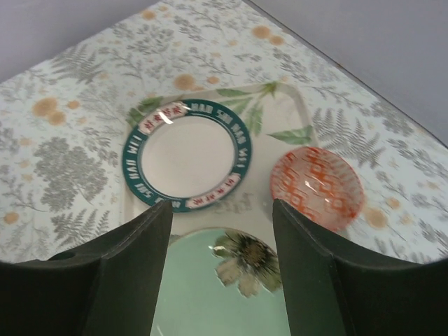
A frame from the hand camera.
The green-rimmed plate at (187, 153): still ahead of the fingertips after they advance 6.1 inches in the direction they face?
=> yes
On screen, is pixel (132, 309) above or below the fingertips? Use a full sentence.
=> Pixel (132, 309) appears below the fingertips in the picture.
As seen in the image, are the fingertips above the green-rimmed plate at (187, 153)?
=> No.
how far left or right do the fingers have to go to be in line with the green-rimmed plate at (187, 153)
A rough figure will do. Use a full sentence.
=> Measured sideways from the fingers, the position of the green-rimmed plate at (187, 153) is 2 inches to the left.
